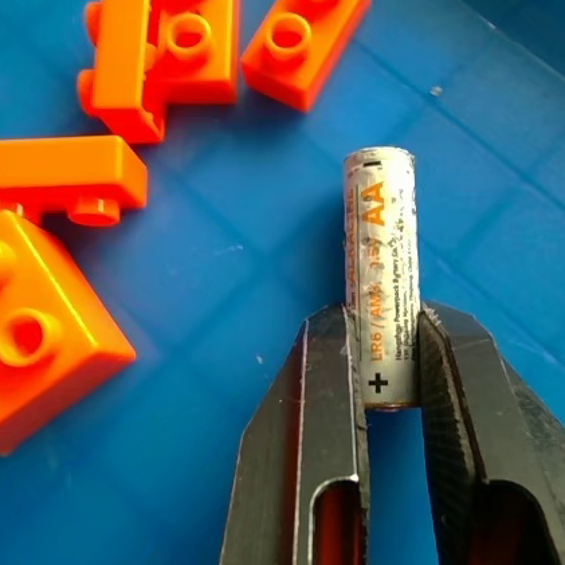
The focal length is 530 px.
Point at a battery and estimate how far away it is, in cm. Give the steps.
Position in the image: (381, 265)
Edges: (377, 148), (387, 408)
Apparent size = √((387 - 377)² + (408 - 148)²) = 260 px
Actual size ≈ 4.6 cm
Distance from the camera = focal length × actual size / apparent size = 530 × 4.6 / 260 = 9.4 cm
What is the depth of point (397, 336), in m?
0.090
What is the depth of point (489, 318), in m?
0.111
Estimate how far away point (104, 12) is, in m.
0.107
